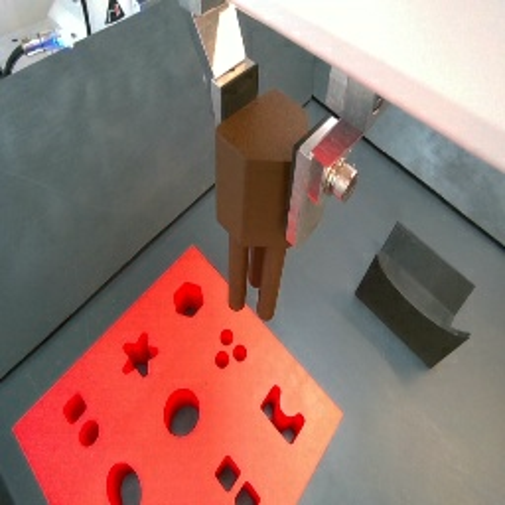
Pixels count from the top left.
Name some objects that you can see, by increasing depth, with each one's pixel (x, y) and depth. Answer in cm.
red board with holes: [188, 395], 32.8 cm
black curved block: [409, 287], 44.2 cm

